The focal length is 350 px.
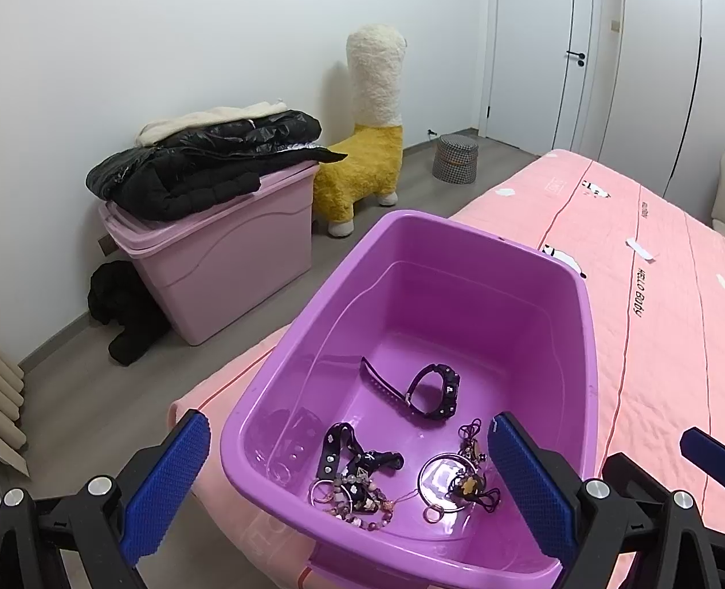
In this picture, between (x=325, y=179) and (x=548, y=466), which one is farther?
(x=325, y=179)

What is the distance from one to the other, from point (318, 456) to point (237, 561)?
573mm

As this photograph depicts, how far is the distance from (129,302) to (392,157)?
4.323 feet

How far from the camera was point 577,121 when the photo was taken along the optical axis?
218.8 cm

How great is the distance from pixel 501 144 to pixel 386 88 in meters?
1.82

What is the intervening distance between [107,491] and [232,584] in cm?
84.5

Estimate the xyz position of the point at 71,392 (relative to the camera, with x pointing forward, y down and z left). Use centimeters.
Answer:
(91.2, 34.0, 105.3)

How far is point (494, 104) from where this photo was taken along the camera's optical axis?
2.62m

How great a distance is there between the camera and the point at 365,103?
1.47 m

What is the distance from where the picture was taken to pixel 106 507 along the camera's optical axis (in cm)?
5.7

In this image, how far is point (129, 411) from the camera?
89.4cm

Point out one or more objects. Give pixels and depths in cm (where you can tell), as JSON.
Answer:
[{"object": "black studded bracelet", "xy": [432, 391]}, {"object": "purple tub", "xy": [292, 345], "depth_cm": 25.9}, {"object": "black choker strap", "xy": [344, 451], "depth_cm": 37.0}, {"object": "charm", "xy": [470, 485], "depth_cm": 33.2}, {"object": "beaded bracelet", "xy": [358, 502]}]

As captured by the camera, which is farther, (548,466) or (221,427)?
(221,427)

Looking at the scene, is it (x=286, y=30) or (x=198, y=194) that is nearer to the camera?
(x=198, y=194)

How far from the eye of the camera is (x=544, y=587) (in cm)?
13.1

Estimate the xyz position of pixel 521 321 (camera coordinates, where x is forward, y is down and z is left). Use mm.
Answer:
(427, 33, -209)

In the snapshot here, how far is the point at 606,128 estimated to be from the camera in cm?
164.6

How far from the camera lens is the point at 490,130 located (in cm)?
280.3
